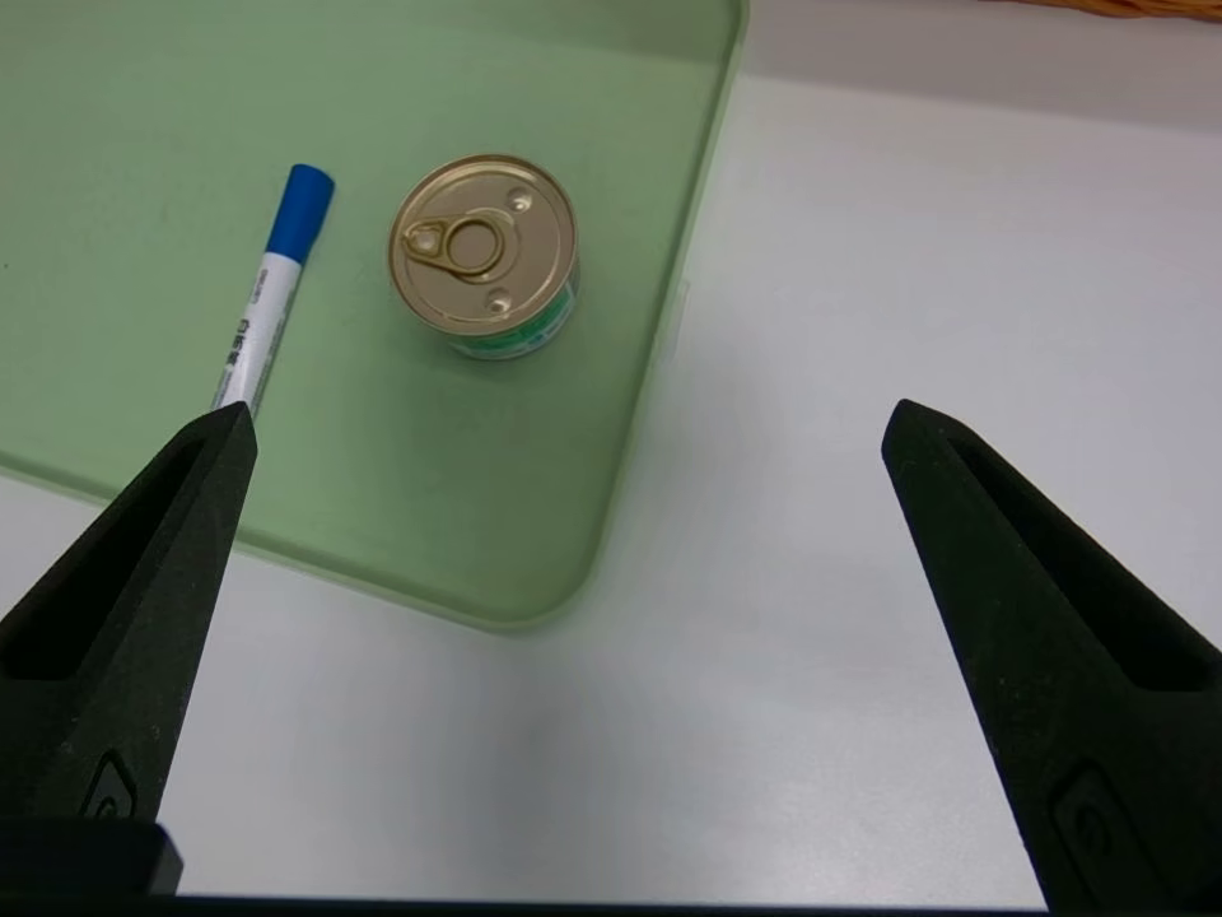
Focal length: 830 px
A grasp on the round gold-lidded tin can requires a jaw opening of about 66 mm.
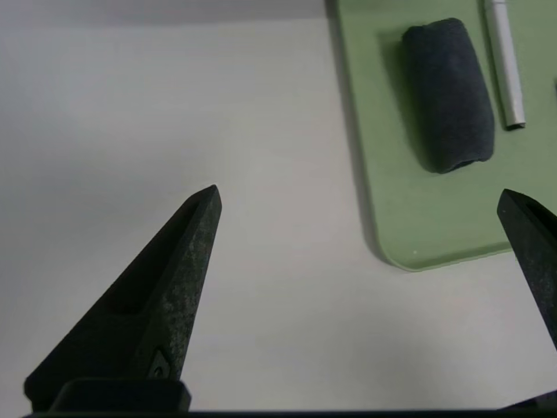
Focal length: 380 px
A grasp on the dark grey cloth requires a jaw opening of about 54 mm.
